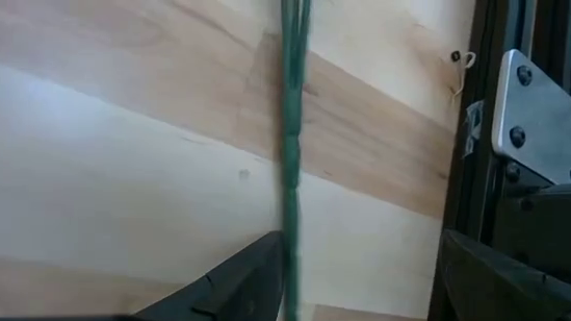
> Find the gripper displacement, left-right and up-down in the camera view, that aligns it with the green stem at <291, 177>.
0.025 m left, then 0.019 m up
